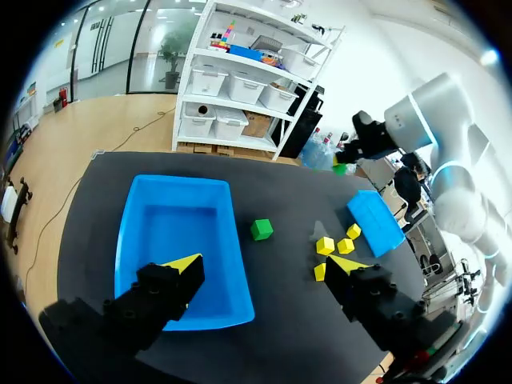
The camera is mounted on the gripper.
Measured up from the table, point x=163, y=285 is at 193 mm.
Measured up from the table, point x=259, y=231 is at 26 mm.
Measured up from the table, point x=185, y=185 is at 62 mm.
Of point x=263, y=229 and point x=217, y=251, point x=217, y=251 is lower.
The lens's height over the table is 280 mm.
